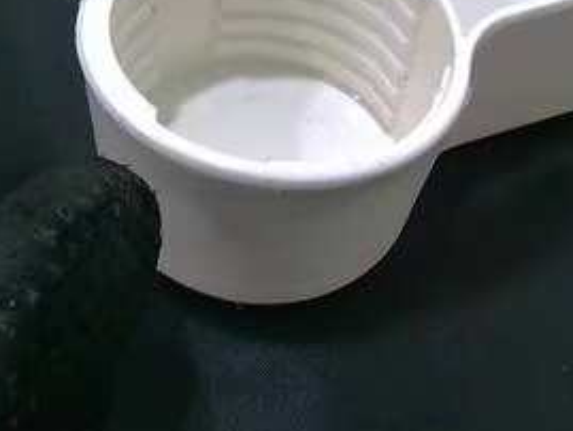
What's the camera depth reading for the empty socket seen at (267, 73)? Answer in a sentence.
The camera depth at the empty socket seen at (267, 73) is 15.8 centimetres.
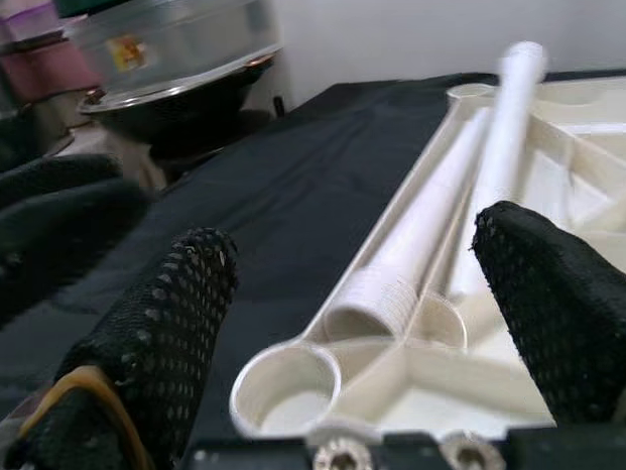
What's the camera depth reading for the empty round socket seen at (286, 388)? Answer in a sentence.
The camera depth at the empty round socket seen at (286, 388) is 17.7 centimetres.
